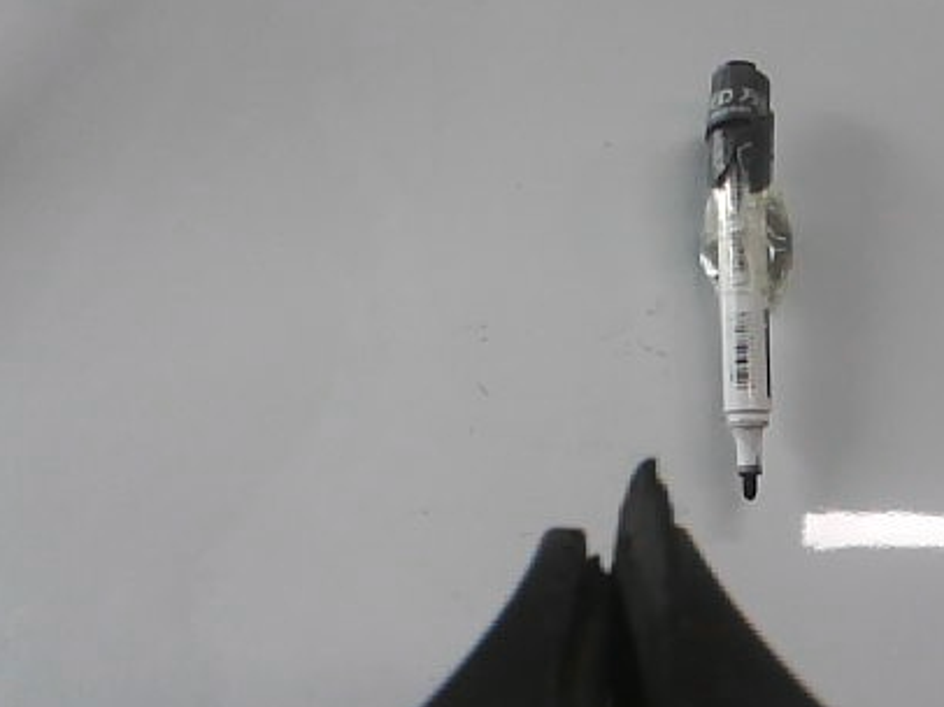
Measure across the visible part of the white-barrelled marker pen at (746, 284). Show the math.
Actual size: about 13.1 cm
Opposite edges: (746, 61), (746, 498)
Size in pixels = 498 - 61 = 437 px
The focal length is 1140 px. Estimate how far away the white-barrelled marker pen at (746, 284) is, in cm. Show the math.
Depth = focal length * actual size / size in pixels = 1140 * 13.1 / 437 = 34.2 cm
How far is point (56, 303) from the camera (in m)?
0.390
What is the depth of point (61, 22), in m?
0.414
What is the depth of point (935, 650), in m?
0.343
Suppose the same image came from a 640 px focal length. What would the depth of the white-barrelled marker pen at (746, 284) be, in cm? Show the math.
Depth = focal length * actual size / size in pixels = 640 * 13.1 / 437 = 19.2 cm
